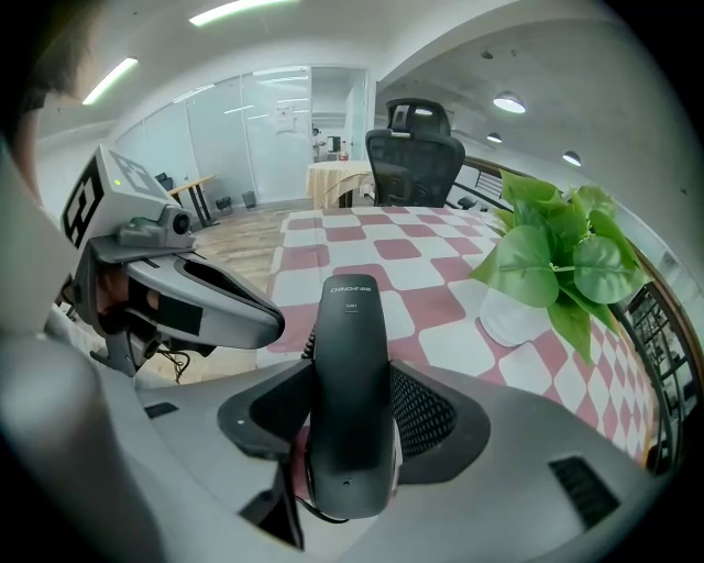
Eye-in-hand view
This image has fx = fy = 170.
> Farther one, point 318,287 or the telephone handset seen at 352,331?
point 318,287
> Find the distance between point 370,125 and the camera. (Unit: m) Leave out the unit.
2.198
> How do point 310,312 and point 294,181 compare, which is closer to the camera?
point 310,312
> So how far is the telephone handset seen at 352,331 from point 290,284? (Unit: m) Leave out the unit.
0.158
> How far off is point 481,316 from whoever took this picture? (Unit: m) Leave out the unit.
0.191
> How far off is point 373,130 from whoever took this picture? (Unit: m) Leave out the unit.
0.646
